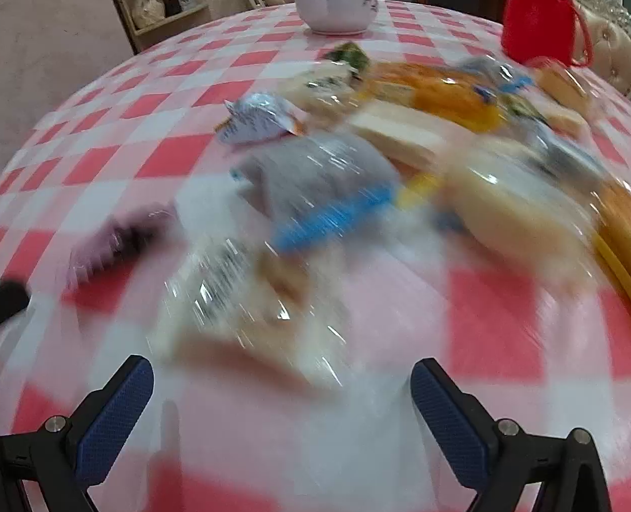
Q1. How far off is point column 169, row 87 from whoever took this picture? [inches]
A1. 12.4 in

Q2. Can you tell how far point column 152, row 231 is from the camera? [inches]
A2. 6.4 in

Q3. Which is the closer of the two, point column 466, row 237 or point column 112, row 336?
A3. point column 112, row 336

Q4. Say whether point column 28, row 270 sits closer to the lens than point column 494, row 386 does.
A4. no

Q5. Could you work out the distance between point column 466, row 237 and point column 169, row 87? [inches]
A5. 14.5 in

